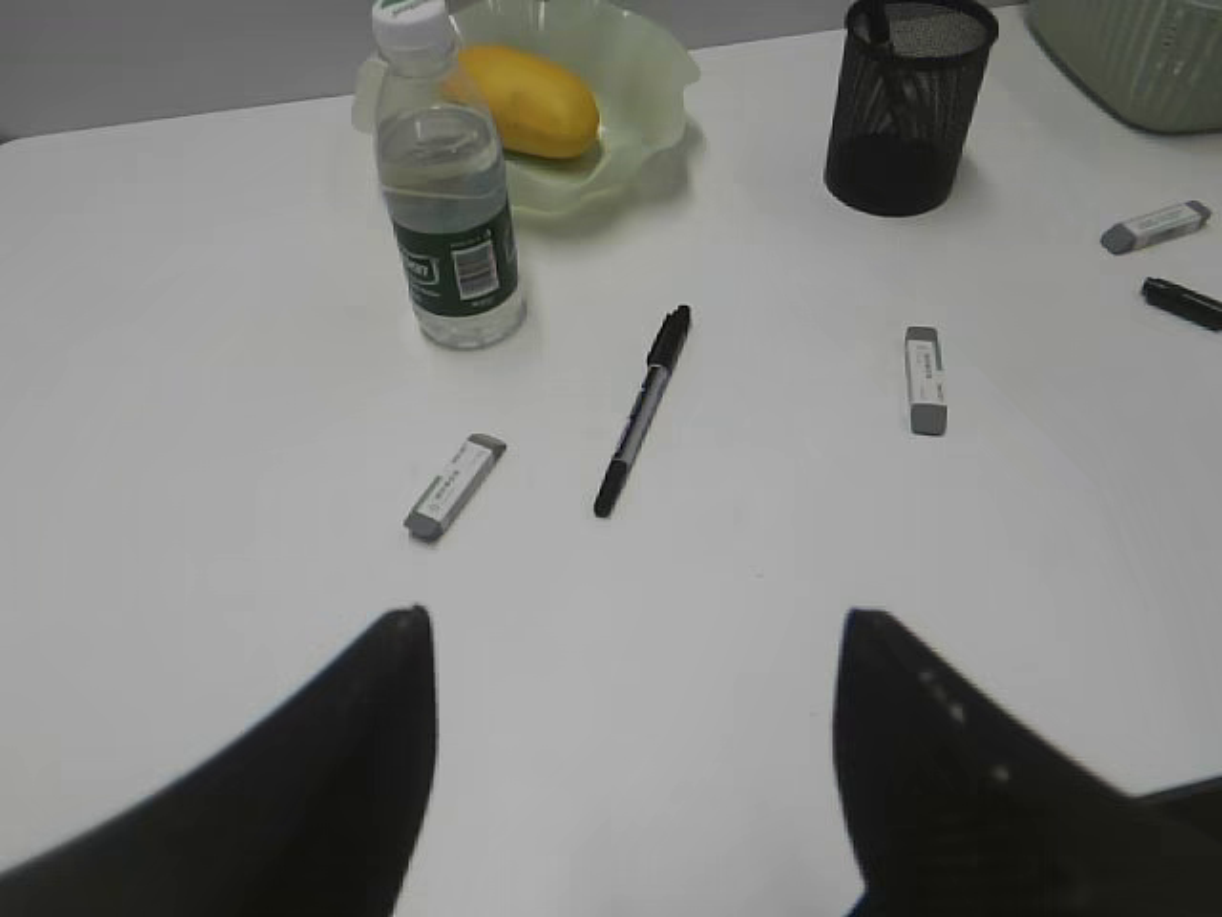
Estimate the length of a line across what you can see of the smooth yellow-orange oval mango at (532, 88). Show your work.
Actual size ≈ 7.9 cm
Edges: (512, 48), (566, 157)
Size in the image = √((566 − 512)² + (157 − 48)²) = 122 px
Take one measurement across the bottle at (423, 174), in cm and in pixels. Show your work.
Actual size ≈ 5.7 cm
Edges: (380, 181), (502, 163)
Size in the image = √((502 − 380)² + (181 − 163)²) = 123 px
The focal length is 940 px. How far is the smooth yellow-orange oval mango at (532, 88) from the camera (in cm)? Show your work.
Distance from the camera = focal length × actual size / size in the image = 940 × 7.9 / 122 = 60.9 cm
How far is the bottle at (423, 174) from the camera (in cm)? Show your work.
Distance from the camera = focal length × actual size / size in the image = 940 × 5.7 / 123 = 43.6 cm
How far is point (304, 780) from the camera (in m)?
0.079
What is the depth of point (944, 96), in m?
0.503
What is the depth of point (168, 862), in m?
0.067
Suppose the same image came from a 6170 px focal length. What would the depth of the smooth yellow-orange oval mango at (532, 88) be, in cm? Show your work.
Distance from the camera = focal length × actual size / size in the image = 6170 × 7.9 / 122 = 399.5 cm
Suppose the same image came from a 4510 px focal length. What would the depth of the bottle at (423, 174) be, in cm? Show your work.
Distance from the camera = focal length × actual size / size in the image = 4510 × 5.7 / 123 = 209.0 cm
